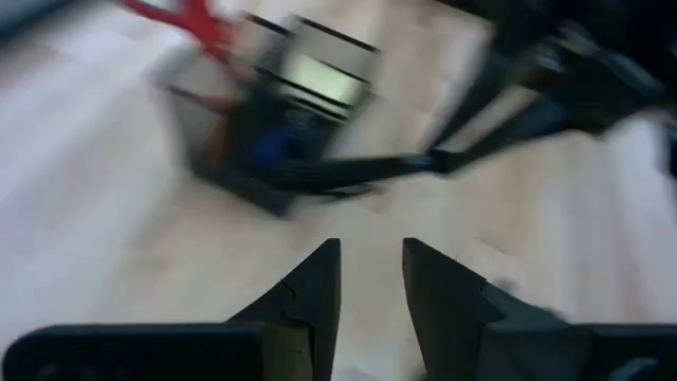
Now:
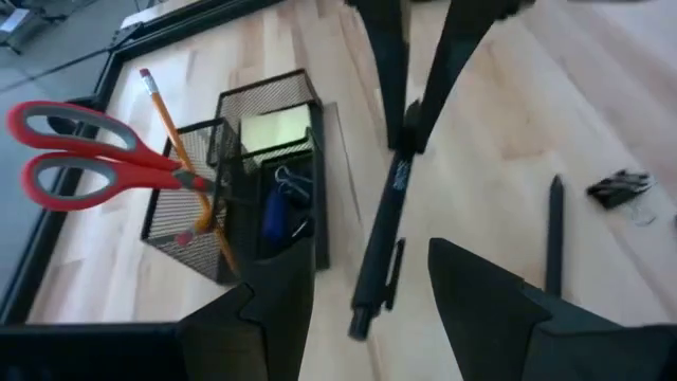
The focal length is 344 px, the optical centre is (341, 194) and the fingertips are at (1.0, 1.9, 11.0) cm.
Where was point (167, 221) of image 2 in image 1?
[191, 80]
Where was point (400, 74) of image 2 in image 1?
[470, 113]
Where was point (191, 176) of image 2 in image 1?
[235, 61]
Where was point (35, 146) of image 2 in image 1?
out of view
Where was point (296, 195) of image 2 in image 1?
[301, 144]
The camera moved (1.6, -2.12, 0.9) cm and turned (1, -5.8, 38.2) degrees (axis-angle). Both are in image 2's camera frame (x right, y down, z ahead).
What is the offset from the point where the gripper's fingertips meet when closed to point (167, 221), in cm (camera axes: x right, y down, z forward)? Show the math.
Match in image 1: (191, 80)
Lens distortion: small
Without the rotation = (191, 80) rotated by (-1, 5.8, -38.2) degrees = (195, 192)
Disparity in y = 192 - 221 = -29 px
Pixels from centre = 192 - 194 = -2 px
Depth = (focal length · move down - pixels from centre · move ahead) / disparity = (344 · (-2.12) - (-2) · 0.9) / (-29) = (-729.28 - (-1.8)) / (-29) = -727.48 / (-29) = 25.1 cm
Right of the camera = (x - centre x) · depth / focal length = (167 - 341) · 25.1 / 344 = -12.7 cm
Down from the camera = (y - centre y) · depth / focal length = (221 - 194) · 25.1 / 344 = 2.0 cm
From the fingertips = (right, down, depth) - fingertips = (-12.7, 2.0, 25.1) - (1.0, 1.9, 11.0) = (-13.7, 0.1, 14.1) cm
Would the fingertips close on that exact spot? no
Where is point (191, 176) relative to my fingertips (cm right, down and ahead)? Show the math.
Match in image 1: (235, 61)
Lens distortion: small
Without the rotation = (235, 61) rotated by (-1, 5.8, -38.2) degrees = (216, 151)
Disparity in x = 216 - 191 = 25 px
Pixels from centre = 216 - 341 = -125 px
Depth = (focal length · move right - pixels from centre · move ahead) / disparity = (344 · 1.6 - (-125) · 0.9) / 25 = (550.4 - (-112.5)) / 25 = 662.9 / 25 = 26.5 cm
Right of the camera = (x - centre x) · depth / focal length = (191 - 341) · 26.5 / 344 = -11.6 cm
Down from the camera = (y - centre y) · depth / focal length = (176 - 194) · 26.5 / 344 = -1.4 cm
From the fingertips = (right, down, depth) - fingertips = (-11.6, -1.4, 26.5) - (1.0, 1.9, 11.0) = (-12.6, -3.3, 15.5) cm
Would the fingertips close on that exact spot? no
